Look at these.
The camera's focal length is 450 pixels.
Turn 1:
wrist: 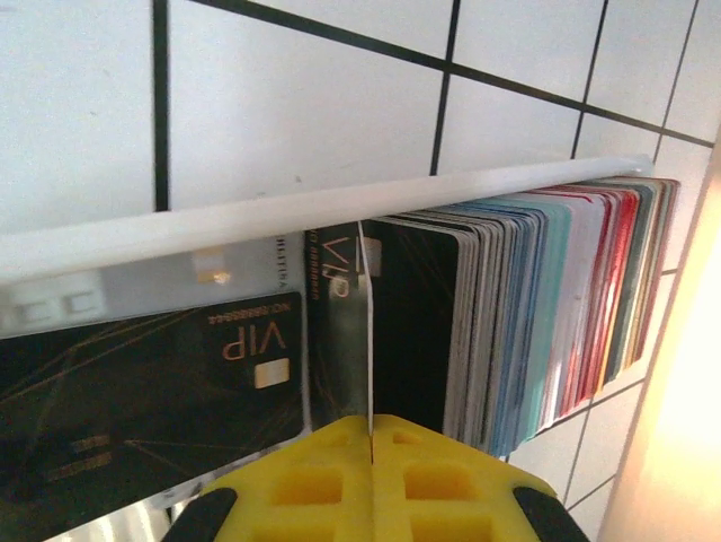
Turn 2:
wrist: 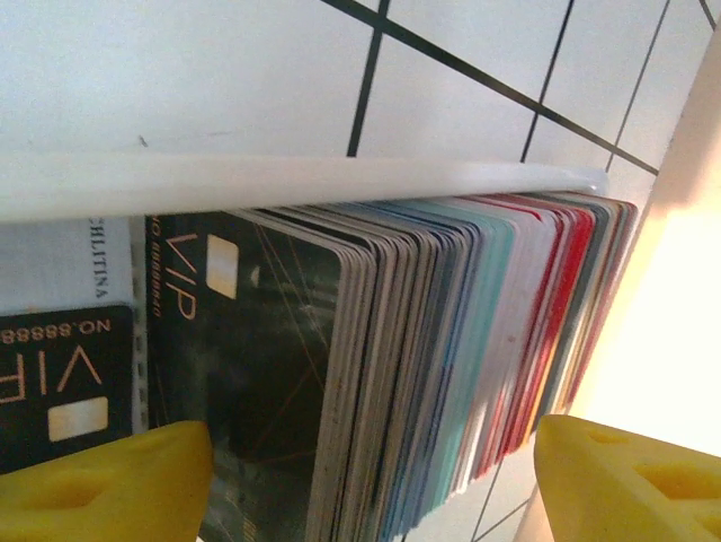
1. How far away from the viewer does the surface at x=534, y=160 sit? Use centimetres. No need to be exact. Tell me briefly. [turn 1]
It's about 21 centimetres away.
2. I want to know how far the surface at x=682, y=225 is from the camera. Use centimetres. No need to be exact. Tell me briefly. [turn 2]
Close to 35 centimetres.
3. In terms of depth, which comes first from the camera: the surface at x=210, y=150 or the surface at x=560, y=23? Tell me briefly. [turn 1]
The closer one is the surface at x=210, y=150.
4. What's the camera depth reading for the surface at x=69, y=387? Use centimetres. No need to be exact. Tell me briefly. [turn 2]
The camera is 9 centimetres from the surface at x=69, y=387.
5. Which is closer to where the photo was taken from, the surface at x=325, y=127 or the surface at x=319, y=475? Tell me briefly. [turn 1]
The surface at x=319, y=475 is closest.
